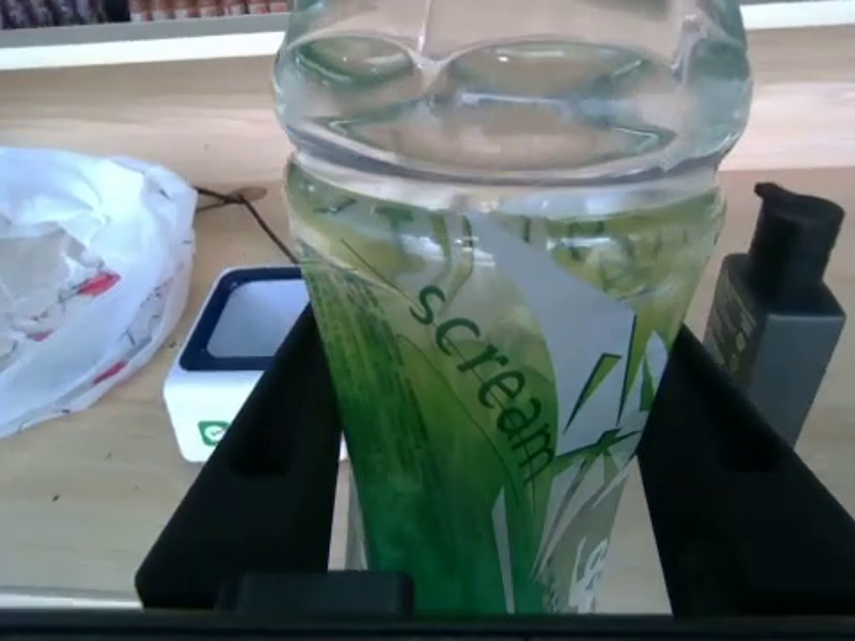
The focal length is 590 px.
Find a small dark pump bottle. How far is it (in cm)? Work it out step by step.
Location: (779, 303)
Opposite edges: (715, 291), (840, 333)
Apparent span = sqrt((840 - 715)**2 + (333 - 291)**2) = 132 px
Physical span ~ 5.9 cm
Distance from the camera = focal length * physical span / apparent span = 590 * 5.9 / 132 = 26.4 cm
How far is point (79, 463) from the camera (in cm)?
34.1
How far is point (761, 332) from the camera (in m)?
0.252
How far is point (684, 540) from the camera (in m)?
0.087
